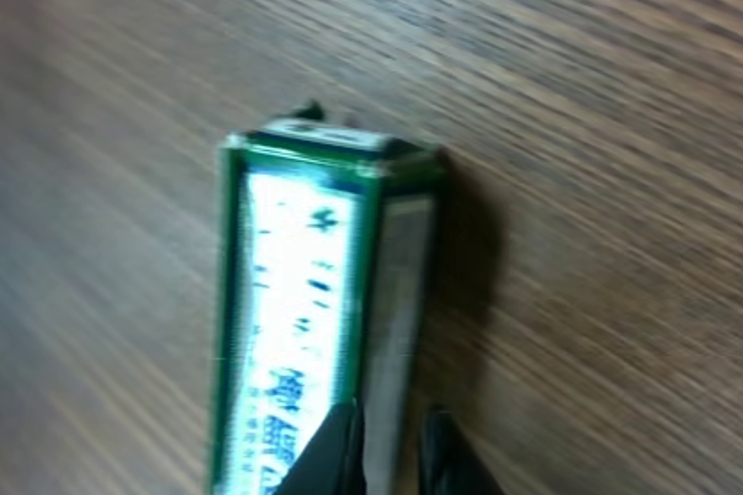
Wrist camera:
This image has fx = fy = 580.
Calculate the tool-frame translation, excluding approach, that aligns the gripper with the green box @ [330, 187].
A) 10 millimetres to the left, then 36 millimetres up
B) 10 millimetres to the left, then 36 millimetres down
A
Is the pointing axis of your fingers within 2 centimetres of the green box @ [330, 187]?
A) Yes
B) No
B
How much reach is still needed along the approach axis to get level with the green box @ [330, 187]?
16 millimetres
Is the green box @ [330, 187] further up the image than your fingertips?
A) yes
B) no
A
